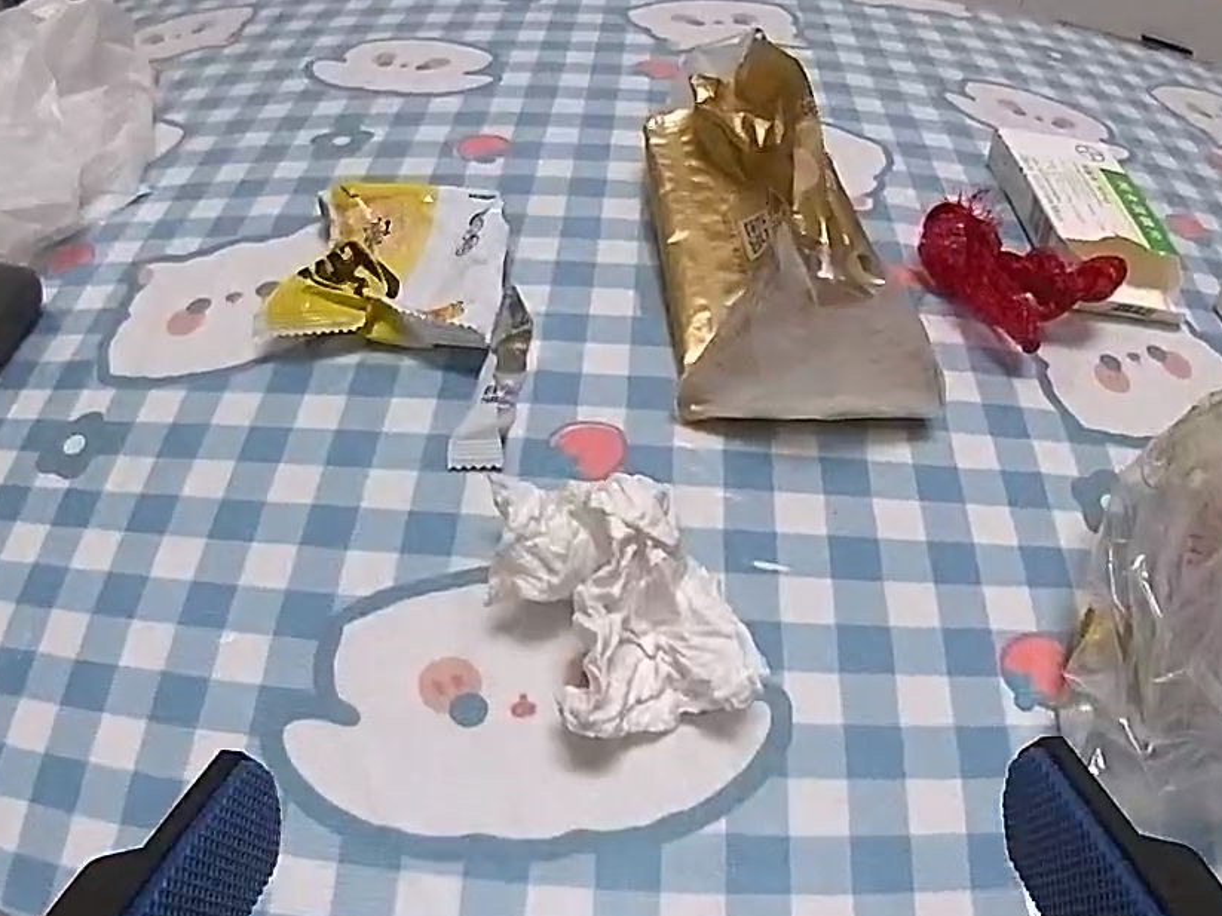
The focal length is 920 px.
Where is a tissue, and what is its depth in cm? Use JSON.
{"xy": [667, 652], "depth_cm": 21.7}
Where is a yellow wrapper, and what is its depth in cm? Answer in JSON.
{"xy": [792, 324], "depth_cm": 24.0}
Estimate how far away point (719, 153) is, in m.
0.328
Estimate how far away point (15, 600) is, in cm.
22.7
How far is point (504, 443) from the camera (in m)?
0.272
